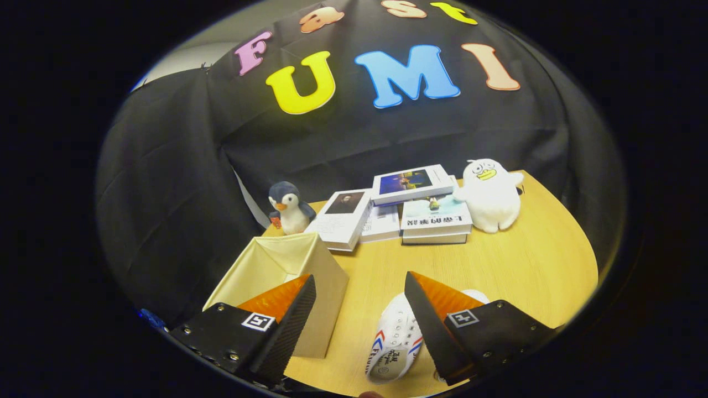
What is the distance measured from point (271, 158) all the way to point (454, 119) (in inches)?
36.30

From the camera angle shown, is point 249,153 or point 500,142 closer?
point 500,142

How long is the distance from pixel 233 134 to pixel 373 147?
84.0cm

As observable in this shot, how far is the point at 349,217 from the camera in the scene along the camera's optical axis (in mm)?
532

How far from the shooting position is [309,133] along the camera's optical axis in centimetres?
75.8

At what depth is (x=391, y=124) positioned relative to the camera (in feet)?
2.184

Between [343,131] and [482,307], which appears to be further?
[343,131]

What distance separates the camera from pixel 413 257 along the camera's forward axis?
412 mm

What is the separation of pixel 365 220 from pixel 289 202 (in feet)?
0.816

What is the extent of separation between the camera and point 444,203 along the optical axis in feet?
1.461

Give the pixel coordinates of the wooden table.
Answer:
[514,271]

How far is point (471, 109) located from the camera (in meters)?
0.524

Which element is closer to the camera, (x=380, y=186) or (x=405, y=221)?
(x=405, y=221)

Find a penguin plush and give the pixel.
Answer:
(287,209)

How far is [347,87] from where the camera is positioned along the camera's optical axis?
1.955 ft

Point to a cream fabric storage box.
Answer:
(287,276)

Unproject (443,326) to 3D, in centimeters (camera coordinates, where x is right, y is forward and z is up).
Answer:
(4.0, 6.1, -6.6)

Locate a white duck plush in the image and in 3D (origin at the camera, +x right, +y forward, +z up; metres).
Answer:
(492, 194), at (0.311, 0.344, 0.030)

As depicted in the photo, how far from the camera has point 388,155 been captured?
75.4 cm

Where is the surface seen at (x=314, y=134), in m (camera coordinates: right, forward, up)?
(-0.207, 0.759, 0.377)

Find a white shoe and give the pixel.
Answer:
(395, 342)

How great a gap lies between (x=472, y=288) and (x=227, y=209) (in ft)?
4.004
